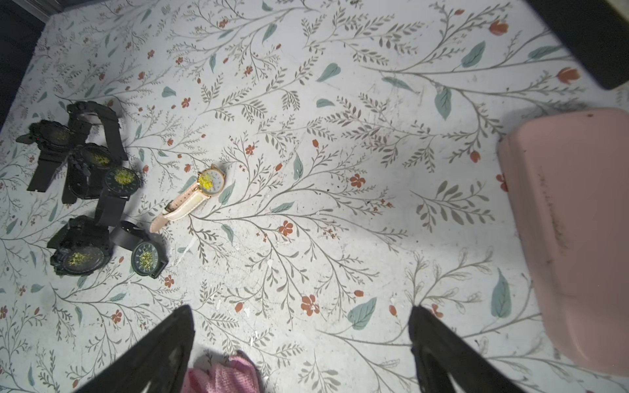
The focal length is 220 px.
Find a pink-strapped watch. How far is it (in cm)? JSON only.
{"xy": [208, 186], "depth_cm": 26.7}
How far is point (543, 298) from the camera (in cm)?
16.3
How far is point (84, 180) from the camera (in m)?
0.326
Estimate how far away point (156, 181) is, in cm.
31.6
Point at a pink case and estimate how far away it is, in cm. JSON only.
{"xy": [564, 157], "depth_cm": 16.2}
